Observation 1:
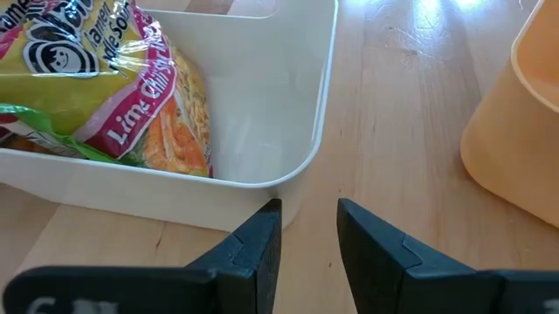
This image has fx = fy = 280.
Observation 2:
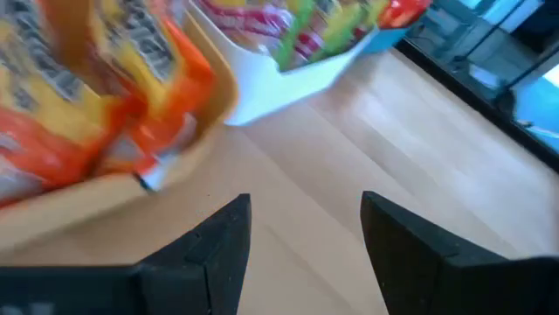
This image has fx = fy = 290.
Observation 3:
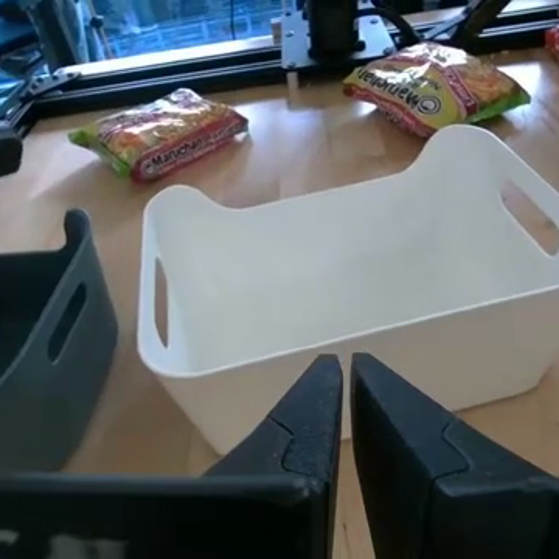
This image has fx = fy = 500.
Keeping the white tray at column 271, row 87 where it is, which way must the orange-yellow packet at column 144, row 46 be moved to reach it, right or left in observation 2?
right
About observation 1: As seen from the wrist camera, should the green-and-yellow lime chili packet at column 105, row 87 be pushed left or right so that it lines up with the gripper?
right
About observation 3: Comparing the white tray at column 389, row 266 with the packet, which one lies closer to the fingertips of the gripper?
the white tray
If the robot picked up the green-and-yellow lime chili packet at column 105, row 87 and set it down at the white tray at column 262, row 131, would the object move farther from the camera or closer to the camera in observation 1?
farther
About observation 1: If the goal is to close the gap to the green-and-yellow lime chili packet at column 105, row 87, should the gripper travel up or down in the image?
up
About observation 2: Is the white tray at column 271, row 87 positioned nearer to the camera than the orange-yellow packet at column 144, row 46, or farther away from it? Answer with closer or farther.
farther
